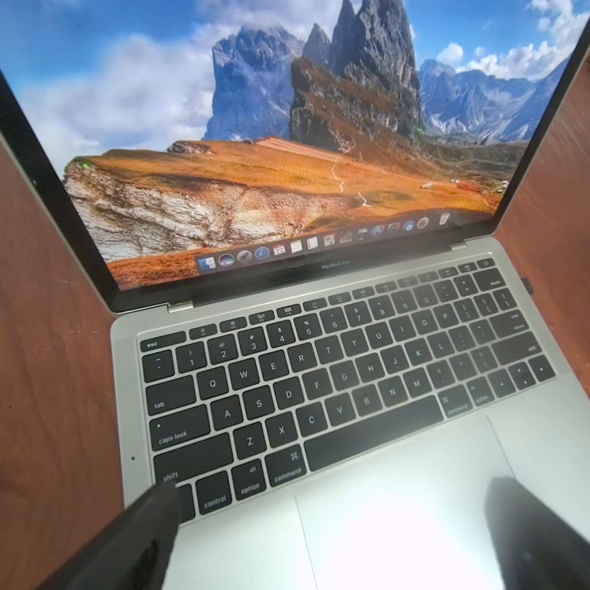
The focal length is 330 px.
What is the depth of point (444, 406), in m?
0.227
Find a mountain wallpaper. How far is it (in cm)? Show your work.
Position in the image: (344, 136)
Opposite edges: (63, 179), (559, 80)
Size in pixels = √((559 − 63)² + (179 − 80)²) = 506 px
Physical size ≈ 27.7 cm
Depth = focal length × physical size / size in pixels = 330 × 27.7 / 506 = 18.1 cm
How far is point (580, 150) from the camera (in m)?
0.394
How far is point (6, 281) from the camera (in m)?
0.215
